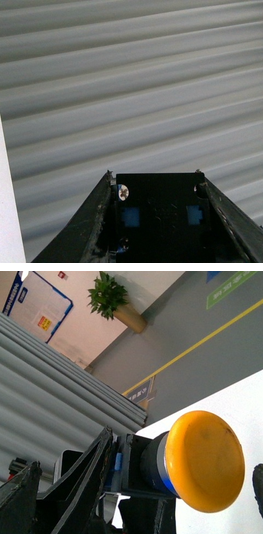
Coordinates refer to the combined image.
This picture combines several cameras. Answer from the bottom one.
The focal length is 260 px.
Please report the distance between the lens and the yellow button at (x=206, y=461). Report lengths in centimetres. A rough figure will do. Looks like 9 centimetres.
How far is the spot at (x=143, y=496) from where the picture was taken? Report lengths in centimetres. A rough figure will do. The camera is 13 centimetres from the spot at (x=143, y=496).
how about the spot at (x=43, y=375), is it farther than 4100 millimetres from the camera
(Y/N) N
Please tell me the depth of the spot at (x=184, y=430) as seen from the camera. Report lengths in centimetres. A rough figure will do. 9 centimetres from the camera.
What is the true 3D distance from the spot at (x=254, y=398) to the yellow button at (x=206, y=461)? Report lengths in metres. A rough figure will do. It comes to 0.47 metres.
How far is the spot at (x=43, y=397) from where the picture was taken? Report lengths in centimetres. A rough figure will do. About 175 centimetres.
